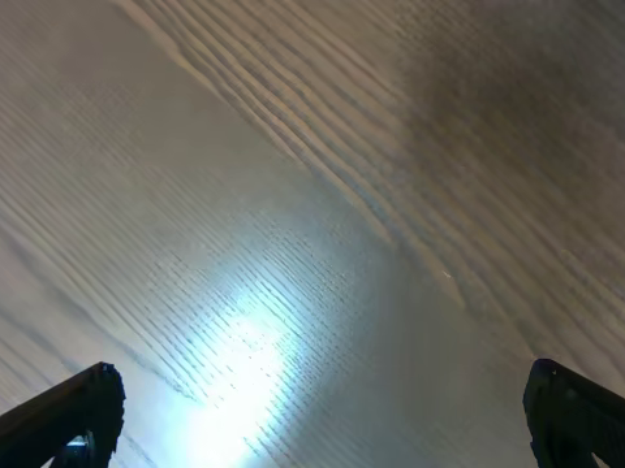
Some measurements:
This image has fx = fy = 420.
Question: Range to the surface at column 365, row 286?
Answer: 28.8 cm

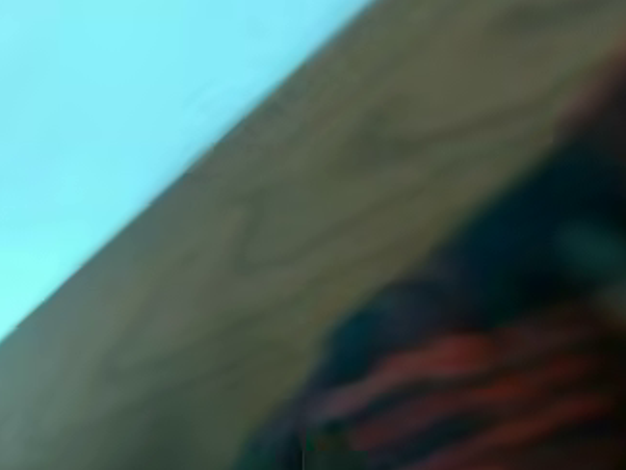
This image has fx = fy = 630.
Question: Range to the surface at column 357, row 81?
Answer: 29.3 cm

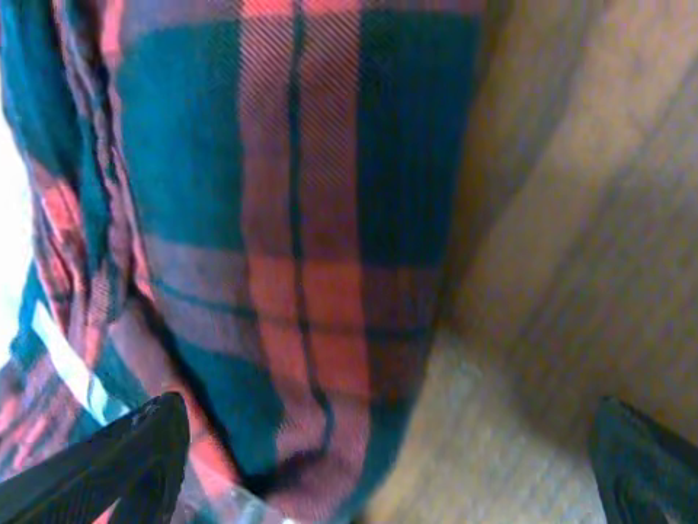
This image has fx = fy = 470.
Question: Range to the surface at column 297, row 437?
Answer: 11.7 cm

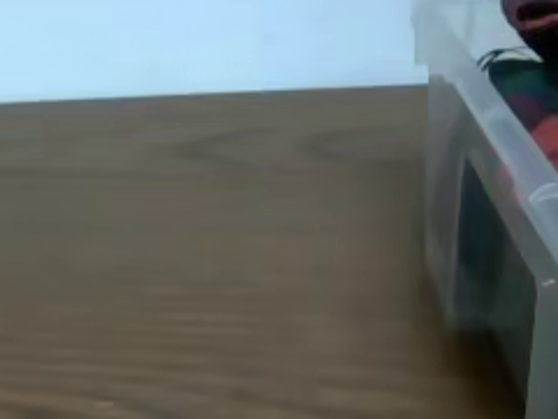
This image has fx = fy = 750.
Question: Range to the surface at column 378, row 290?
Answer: 40.2 cm

